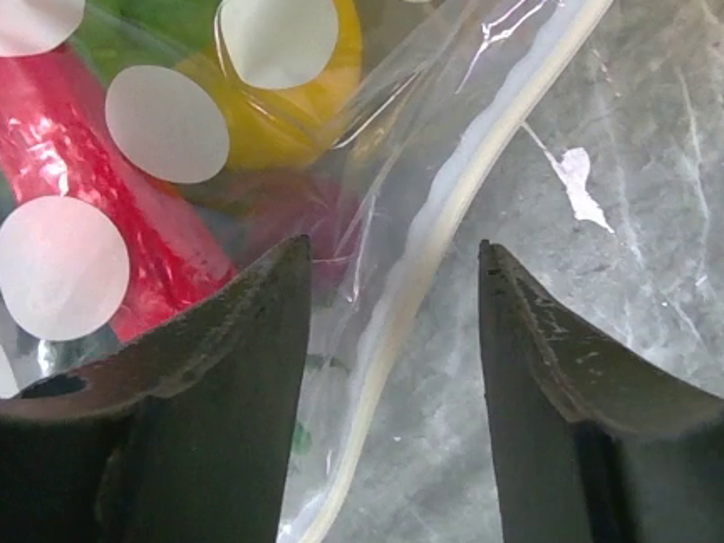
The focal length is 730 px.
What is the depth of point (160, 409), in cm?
6.7
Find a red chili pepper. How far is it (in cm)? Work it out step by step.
Location: (32, 96)
Edge pixels: (1, 169), (103, 101)
Apparent size = sqrt((103 - 1)^2 + (169 - 101)^2) = 123 px
Physical size ≈ 2.6 cm
Depth = focal length * physical size / apparent size = 730 * 2.6 / 123 = 15.4 cm
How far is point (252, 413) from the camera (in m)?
0.094
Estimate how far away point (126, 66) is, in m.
0.157
